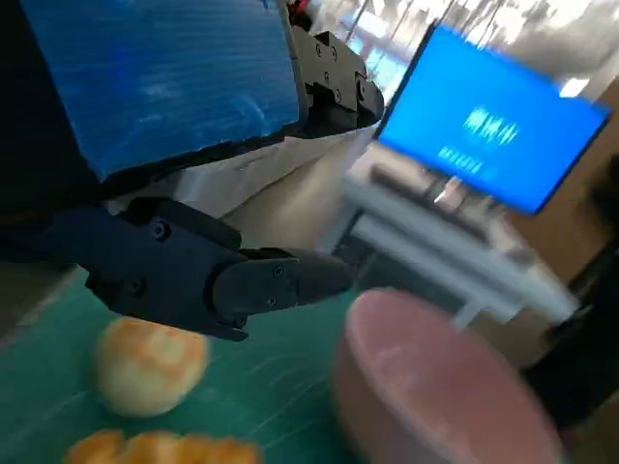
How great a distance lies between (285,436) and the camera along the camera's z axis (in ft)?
0.962

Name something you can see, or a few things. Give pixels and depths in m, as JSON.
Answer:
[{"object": "bowl", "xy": [435, 383], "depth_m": 0.387}, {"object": "bun", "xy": [151, 362], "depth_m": 0.242}]

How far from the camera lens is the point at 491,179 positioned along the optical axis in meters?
1.112

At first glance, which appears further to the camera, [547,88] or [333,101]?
[547,88]

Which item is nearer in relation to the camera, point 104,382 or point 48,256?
point 48,256

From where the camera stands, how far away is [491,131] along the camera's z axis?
105.6 cm

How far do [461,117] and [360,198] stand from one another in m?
0.381

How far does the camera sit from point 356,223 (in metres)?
1.017

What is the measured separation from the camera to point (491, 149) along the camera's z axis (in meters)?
1.076

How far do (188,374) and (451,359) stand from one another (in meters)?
0.267

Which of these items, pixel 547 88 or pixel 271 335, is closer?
pixel 271 335

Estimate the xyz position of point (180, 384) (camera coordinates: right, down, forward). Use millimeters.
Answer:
(-86, 101, 253)

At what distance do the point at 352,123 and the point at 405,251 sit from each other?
940mm

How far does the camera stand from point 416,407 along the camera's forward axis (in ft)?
1.251

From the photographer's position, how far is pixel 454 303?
1305 millimetres

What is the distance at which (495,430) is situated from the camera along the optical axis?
0.339 m

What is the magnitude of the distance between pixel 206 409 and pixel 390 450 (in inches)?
5.28

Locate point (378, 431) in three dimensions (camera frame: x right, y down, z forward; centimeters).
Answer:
(4.7, 13.3, 25.5)
